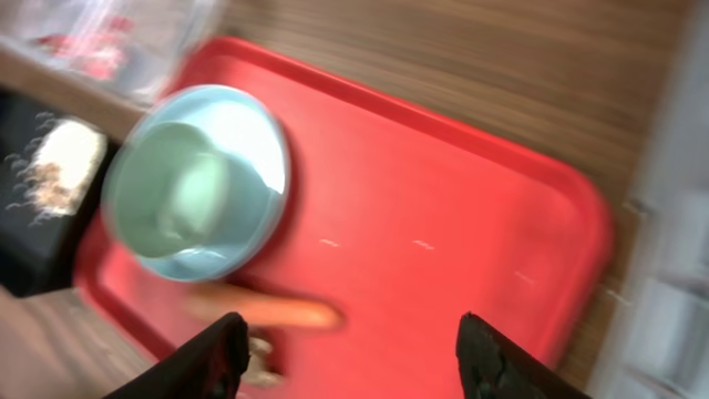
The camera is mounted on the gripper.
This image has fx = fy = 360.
Q1. The surface at (639,63): how much farther than the surface at (218,321)?
Options: 18 centimetres | 9 centimetres
A1. 18 centimetres

Q2. Which is the more distant of the surface at (433,320) and the surface at (383,129)?
Options: the surface at (433,320) | the surface at (383,129)
A2. the surface at (383,129)

Q3. Camera-to-surface at (381,346) range?
Options: 27 centimetres | 17 centimetres | 68 centimetres | 43 centimetres
A3. 27 centimetres

Q4. In this picture, how far from the camera is the surface at (403,232)?
Options: 53 centimetres | 29 centimetres
A4. 29 centimetres

Q5. Quick one: depth of the surface at (637,359)?
Options: 18 centimetres | 8 centimetres | 12 centimetres
A5. 18 centimetres

